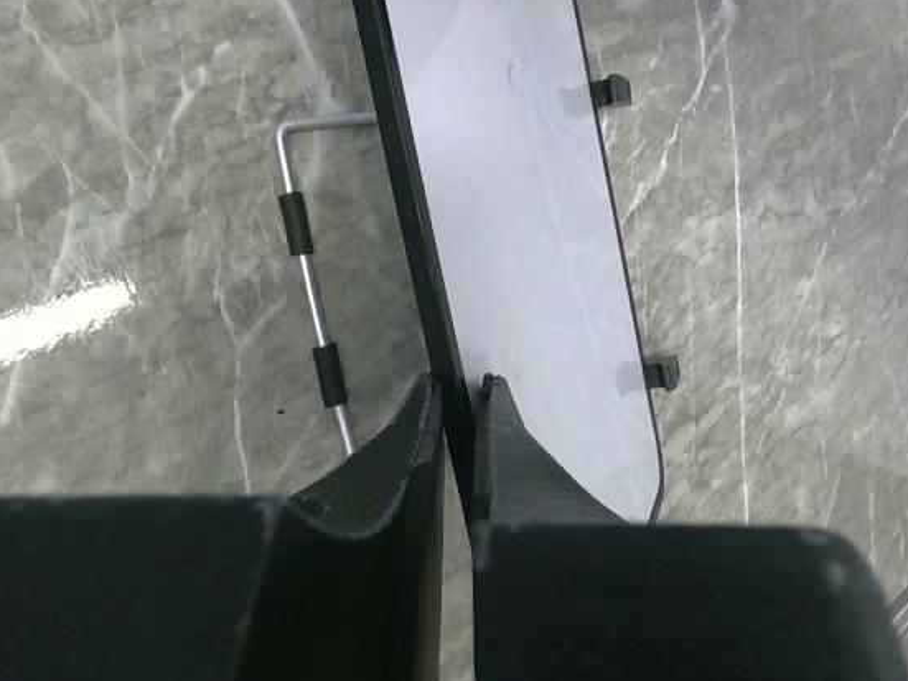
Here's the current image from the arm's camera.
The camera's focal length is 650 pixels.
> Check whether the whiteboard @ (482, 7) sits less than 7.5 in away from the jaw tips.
Yes
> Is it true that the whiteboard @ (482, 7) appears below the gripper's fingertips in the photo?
No
